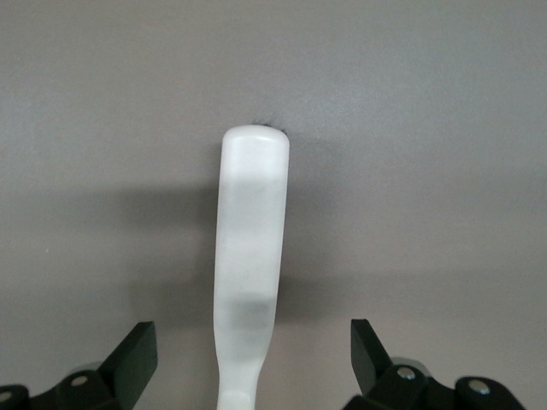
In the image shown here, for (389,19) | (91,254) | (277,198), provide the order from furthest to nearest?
(91,254), (389,19), (277,198)

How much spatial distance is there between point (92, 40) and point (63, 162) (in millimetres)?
87

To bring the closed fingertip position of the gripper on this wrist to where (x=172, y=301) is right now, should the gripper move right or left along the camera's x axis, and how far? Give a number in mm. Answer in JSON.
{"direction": "left", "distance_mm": 67}

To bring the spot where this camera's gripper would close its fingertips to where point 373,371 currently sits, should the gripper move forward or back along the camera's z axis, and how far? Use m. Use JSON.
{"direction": "back", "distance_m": 0.048}

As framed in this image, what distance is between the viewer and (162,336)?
0.251 metres

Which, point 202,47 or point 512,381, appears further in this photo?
point 512,381

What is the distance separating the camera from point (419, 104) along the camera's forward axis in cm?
22.6

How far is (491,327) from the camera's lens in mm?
247

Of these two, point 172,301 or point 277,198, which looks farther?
point 172,301

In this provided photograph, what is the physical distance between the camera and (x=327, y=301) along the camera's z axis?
0.245 meters

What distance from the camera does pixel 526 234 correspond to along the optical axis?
0.780 feet

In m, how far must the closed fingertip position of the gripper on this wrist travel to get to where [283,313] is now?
0.087

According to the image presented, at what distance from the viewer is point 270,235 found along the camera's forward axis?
0.189m

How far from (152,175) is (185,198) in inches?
1.12

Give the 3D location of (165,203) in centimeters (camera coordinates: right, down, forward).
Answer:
(-7.9, -0.2, 23.7)

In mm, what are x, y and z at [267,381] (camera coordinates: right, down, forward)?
(-6, 135, 254)

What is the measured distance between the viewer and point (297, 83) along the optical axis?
0.225m

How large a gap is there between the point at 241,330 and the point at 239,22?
0.197 metres

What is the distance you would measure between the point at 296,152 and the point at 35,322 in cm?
23.6

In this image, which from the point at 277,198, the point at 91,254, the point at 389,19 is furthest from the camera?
the point at 91,254

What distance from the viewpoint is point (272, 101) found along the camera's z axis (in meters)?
0.227

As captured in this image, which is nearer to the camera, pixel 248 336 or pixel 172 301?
pixel 248 336

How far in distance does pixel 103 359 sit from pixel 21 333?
0.065 m

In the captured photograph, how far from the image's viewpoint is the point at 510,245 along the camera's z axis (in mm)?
239

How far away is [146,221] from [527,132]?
27.7 centimetres

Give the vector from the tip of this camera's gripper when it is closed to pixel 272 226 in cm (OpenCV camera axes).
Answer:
(0.9, -4.8, 2.5)

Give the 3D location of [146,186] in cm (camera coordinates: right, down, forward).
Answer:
(-9.2, -1.4, 23.6)
